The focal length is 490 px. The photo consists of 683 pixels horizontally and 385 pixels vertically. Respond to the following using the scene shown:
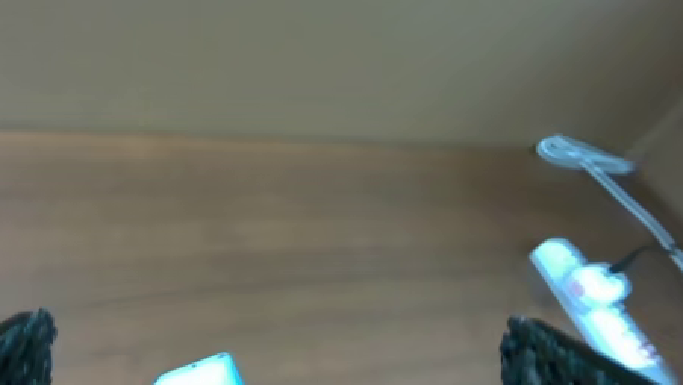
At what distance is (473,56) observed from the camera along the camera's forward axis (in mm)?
686

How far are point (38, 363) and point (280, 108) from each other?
56.5 centimetres

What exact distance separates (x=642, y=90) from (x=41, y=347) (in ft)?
3.300

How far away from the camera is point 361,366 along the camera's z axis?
48.6cm

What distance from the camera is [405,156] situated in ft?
2.481

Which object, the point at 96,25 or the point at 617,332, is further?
the point at 617,332

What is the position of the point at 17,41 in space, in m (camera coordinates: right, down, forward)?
(-0.320, -0.149, 0.443)

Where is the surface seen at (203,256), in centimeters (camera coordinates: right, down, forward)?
(-14.4, 6.6, 50.0)

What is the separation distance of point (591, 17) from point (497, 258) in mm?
361

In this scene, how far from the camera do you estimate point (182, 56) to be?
524 millimetres

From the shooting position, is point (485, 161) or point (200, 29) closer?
point (200, 29)

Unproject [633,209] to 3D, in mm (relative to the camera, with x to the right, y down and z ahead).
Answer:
(493, 28, 893)

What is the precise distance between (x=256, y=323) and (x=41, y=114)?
0.334 metres

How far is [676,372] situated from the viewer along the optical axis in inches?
25.64

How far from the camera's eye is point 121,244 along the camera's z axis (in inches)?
18.57

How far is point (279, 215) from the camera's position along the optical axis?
1.894 ft

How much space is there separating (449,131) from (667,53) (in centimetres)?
37.8

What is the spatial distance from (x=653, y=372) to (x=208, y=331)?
1.638 feet

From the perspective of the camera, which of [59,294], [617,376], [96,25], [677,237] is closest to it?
[617,376]

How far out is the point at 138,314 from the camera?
431mm

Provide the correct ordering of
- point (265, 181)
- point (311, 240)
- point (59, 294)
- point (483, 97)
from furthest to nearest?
1. point (483, 97)
2. point (265, 181)
3. point (311, 240)
4. point (59, 294)

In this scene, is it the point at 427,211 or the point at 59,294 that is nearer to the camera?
the point at 59,294

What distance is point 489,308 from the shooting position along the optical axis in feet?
1.984
